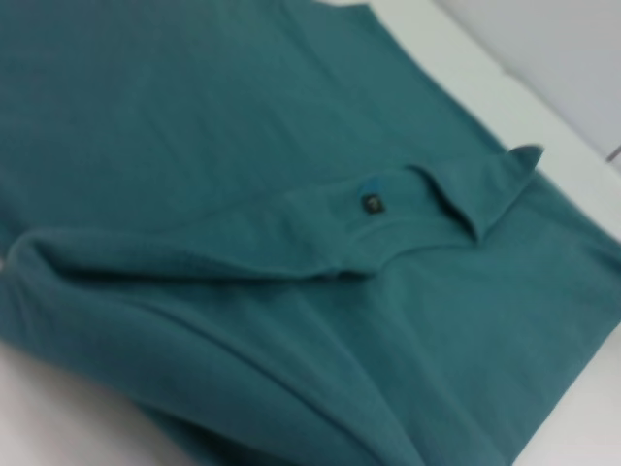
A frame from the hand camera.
Along the viewing direction, how far away is the point at (604, 50) (centimetres)? No need to be exact. 81 centimetres
How far is the point at (534, 84) beyond the point at (506, 114) as seen from the camera (centimetres)? No need to be exact. 16 centimetres
Find out if the point at (574, 194) is farther than 50 centimetres from the camera yes
The point at (537, 184) is how far from the point at (445, 50) (centimetres)? No need to be exact. 26 centimetres
I want to know how far the point at (445, 50) is from the camera. Answer in centimetres. No need to be exact. 75 centimetres
